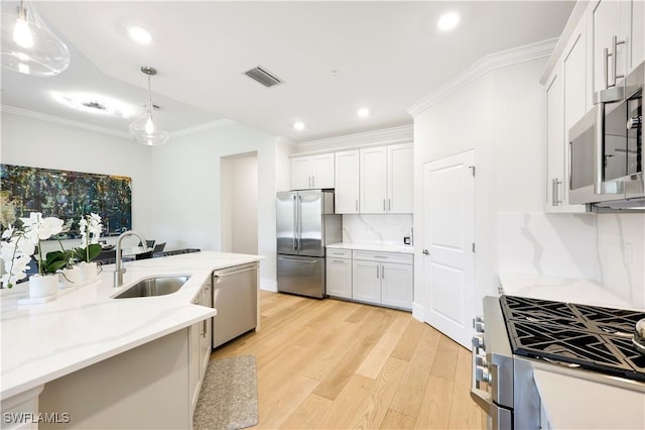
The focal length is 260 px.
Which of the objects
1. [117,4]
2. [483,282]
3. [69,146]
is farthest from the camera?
[69,146]

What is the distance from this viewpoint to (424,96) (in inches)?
125

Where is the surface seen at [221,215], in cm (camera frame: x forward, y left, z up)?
(527, 202, -1)

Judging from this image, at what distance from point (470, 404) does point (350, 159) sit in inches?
135

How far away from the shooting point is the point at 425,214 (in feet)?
10.7

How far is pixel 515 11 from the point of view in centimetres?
186

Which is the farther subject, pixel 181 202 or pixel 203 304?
pixel 181 202

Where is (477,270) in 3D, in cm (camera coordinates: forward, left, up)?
(256, -150, -53)

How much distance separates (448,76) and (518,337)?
258cm

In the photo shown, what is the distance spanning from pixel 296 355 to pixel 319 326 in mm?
709

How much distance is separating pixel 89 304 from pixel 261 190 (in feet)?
11.8

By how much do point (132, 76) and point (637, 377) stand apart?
12.8 ft

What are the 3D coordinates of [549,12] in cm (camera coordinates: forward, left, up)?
(187, -161, 143)

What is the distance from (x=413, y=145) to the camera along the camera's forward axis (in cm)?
372

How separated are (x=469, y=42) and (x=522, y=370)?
7.91ft

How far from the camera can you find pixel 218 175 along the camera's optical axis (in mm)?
5305

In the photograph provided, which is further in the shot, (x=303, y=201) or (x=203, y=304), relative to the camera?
(x=303, y=201)

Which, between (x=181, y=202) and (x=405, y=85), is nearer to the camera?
(x=405, y=85)

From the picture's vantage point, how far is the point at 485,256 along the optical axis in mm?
2484

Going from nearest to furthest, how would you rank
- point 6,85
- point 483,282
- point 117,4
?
1. point 117,4
2. point 483,282
3. point 6,85

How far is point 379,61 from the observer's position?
96.9 inches

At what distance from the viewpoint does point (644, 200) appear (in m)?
0.88

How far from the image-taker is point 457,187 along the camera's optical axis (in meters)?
2.80
